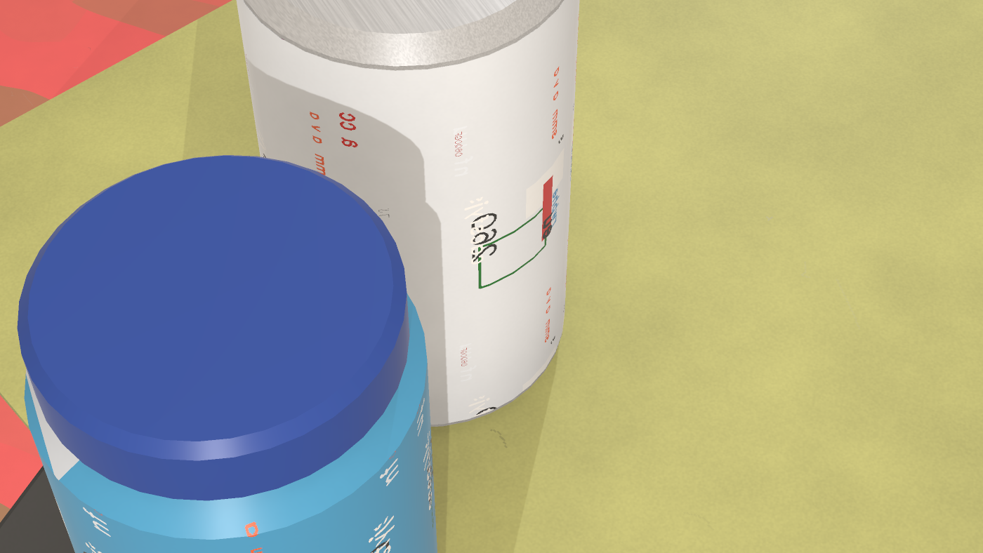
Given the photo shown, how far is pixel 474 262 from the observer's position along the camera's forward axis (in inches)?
14.22

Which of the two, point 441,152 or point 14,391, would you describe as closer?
point 441,152

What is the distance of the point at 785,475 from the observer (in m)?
0.40

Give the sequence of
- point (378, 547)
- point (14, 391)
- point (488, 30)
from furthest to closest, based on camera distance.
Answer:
point (14, 391) > point (488, 30) > point (378, 547)

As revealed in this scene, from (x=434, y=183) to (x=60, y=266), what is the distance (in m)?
0.08

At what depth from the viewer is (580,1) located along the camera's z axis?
0.50 metres

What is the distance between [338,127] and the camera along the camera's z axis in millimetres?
330

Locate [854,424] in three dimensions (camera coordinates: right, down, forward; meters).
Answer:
(0.083, 0.034, 0.408)

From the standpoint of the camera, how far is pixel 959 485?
398 mm

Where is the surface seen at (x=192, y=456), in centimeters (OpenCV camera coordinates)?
(-4.3, 2.6, 25.8)

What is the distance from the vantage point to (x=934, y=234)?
444 mm

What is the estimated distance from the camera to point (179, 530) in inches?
10.66

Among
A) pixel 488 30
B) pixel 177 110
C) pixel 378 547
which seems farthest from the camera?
pixel 177 110

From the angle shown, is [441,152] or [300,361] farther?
[441,152]

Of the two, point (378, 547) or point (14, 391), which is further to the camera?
point (14, 391)

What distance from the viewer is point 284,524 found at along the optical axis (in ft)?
0.89

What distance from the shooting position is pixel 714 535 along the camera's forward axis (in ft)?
1.28

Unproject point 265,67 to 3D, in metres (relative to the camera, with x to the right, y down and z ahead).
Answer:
(-0.042, -0.039, 0.333)

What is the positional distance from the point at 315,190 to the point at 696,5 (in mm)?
233

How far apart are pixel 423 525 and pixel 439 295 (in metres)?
0.07

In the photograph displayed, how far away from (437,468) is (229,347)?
5.48 inches

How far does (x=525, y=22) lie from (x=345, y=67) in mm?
33
